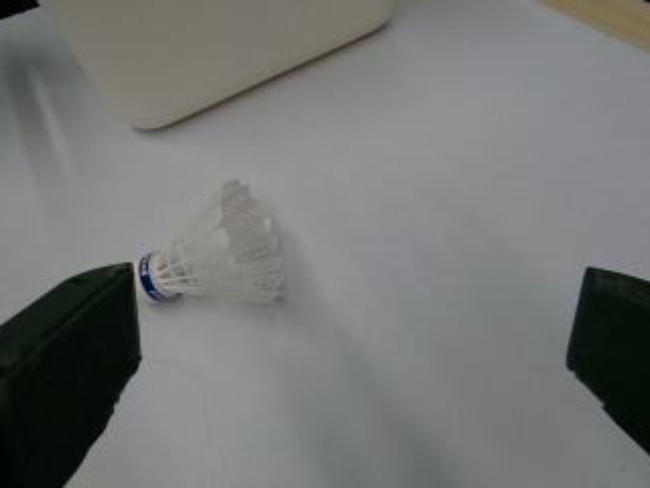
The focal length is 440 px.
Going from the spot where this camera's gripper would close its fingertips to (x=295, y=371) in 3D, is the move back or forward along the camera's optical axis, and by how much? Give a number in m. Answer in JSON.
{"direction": "forward", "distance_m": 0.095}

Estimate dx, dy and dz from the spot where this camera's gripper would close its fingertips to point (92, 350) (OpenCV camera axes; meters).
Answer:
(-0.043, 0.011, -0.041)

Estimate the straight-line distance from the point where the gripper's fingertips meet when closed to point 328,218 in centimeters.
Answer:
14.9

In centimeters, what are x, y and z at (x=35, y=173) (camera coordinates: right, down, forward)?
(-21.0, -5.1, 31.0)

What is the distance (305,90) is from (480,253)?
7.21 inches

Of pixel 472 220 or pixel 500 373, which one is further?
pixel 472 220

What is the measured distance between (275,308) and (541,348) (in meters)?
0.13

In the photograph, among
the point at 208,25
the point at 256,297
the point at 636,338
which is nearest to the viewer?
the point at 636,338

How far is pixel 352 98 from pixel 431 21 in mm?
117

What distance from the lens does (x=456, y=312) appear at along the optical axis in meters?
0.22

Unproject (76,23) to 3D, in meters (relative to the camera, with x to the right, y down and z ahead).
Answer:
(-0.141, -0.125, 0.244)

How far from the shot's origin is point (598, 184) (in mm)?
255

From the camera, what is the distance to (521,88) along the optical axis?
31.1cm

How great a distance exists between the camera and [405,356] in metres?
0.21

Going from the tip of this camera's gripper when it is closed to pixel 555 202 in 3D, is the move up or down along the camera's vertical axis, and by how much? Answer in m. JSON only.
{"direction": "up", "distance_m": 0.030}

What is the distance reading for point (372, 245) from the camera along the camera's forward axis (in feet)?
0.81

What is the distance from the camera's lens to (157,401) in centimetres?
20.6

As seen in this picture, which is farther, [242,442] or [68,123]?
[68,123]

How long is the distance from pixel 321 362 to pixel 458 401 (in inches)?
2.45

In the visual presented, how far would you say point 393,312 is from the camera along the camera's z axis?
22.1 cm

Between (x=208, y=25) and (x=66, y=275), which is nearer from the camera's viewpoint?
(x=66, y=275)

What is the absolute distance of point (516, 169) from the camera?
0.877 feet

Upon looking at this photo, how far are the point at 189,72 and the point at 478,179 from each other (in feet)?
0.66

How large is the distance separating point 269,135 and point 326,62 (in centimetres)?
9.0

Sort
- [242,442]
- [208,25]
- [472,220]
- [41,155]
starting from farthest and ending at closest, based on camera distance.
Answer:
[41,155]
[208,25]
[472,220]
[242,442]

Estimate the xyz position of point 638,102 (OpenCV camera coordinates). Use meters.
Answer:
(0.203, -0.092, 0.292)

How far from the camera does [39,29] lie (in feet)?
1.42
